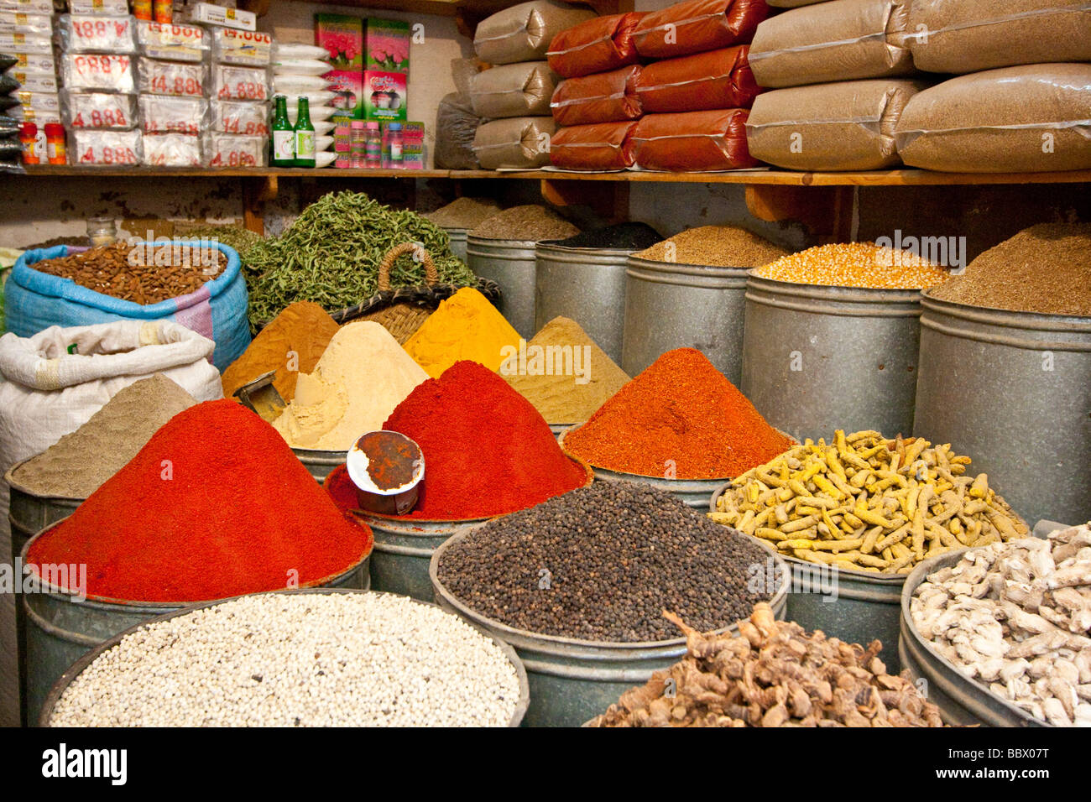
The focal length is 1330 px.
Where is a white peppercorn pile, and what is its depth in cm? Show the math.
Position in the image: (298, 668)
Edges: (62, 694), (508, 661)
Size in pixels = √((508 − 62)² + (694 − 661)²) = 447 px
Physical size ≈ 44.1 cm
Distance from the camera = focal length × physical size / size in pixels = 1330 × 44.1 / 447 = 131.2 cm
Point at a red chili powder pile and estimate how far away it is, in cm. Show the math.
Position in the image: (206, 515)
Edges: (35, 541), (366, 528)
Size in pixels = √((366 − 35)² + (541 − 528)²) = 331 px
Physical size ≈ 37.6 cm
Distance from the camera = focal length × physical size / size in pixels = 1330 × 37.6 / 331 = 151.1 cm
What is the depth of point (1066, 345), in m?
1.655
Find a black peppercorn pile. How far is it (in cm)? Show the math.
Position in the image: (606, 566)
Edges: (439, 566), (763, 563)
Size in pixels = √((763 − 439)² + (566 − 563)²) = 324 px
Physical size ≈ 35.9 cm
Distance from the camera = focal length × physical size / size in pixels = 1330 × 35.9 / 324 = 147.4 cm
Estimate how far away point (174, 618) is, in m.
1.400
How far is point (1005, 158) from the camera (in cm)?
180.2
